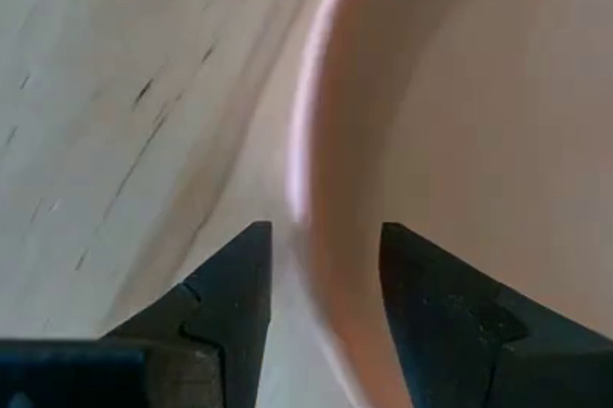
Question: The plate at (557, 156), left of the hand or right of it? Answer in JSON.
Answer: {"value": "right"}

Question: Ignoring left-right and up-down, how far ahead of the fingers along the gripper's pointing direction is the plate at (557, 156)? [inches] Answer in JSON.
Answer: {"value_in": 1.2}

